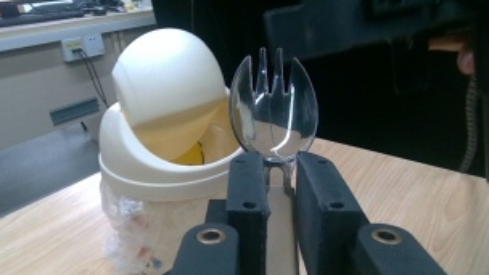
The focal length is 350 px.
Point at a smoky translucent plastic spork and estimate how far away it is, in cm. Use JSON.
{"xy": [274, 114], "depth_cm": 13.3}
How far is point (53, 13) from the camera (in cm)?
151.7
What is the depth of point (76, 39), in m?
1.360
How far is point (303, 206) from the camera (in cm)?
9.2
